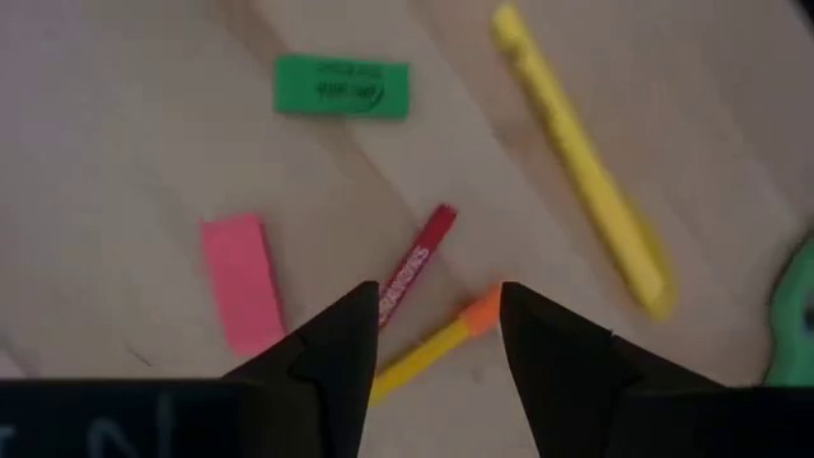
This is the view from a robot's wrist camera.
1. Would moving the gripper left in the camera's view bring it closer to the green eraser at (323, 84)?
[A] yes [B] no
A
2. Suppose the picture is drawn on a screen starting at its bottom row. Which shows up first, the pink eraser at (242, 272) or the green eraser at (323, 84)?
[A] the green eraser [B] the pink eraser
B
3. If the photo were read like a map with north at the top, which of the pink eraser at (242, 272) or the green eraser at (323, 84) would be further south?
[A] the green eraser [B] the pink eraser
B
4. Would you need to add to the pink eraser at (242, 272)'s x-coordinate to reach the centre's x?
[A] yes [B] no
A
